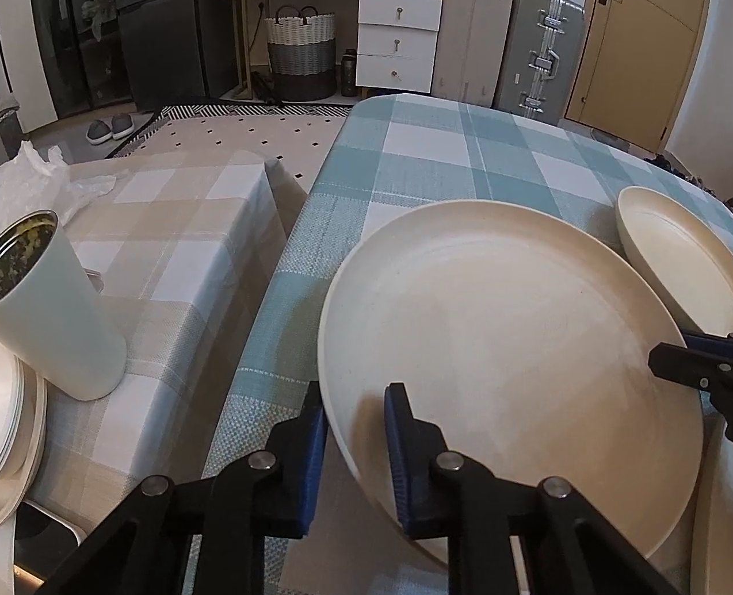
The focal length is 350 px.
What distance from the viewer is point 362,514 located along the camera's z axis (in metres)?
0.133

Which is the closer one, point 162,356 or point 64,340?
point 64,340

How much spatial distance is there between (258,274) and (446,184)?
30.1 centimetres

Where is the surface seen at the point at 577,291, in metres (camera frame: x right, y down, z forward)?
(0.139, -0.004, 0.204)

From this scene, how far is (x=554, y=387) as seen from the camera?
16.6 centimetres

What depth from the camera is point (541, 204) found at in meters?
0.299

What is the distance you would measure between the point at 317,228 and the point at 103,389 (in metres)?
0.235

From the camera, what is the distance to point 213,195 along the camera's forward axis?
44.2cm

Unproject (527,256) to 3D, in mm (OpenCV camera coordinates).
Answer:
(108, -27, 218)

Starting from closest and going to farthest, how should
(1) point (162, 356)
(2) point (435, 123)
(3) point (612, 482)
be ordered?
(3) point (612, 482), (1) point (162, 356), (2) point (435, 123)

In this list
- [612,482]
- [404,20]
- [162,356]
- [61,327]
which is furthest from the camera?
[404,20]

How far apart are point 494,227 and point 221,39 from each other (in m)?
2.336

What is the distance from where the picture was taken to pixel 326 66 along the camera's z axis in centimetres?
174.1

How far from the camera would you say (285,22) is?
1.442 meters

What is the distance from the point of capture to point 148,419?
245mm

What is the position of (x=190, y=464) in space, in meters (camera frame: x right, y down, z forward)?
(-0.182, 0.174, 0.305)

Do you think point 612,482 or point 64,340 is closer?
point 612,482

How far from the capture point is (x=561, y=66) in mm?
1408

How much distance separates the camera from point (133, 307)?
0.312m

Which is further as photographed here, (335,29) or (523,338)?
(335,29)

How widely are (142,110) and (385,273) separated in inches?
101.31

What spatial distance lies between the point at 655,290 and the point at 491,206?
0.487 feet

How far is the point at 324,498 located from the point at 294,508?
84mm
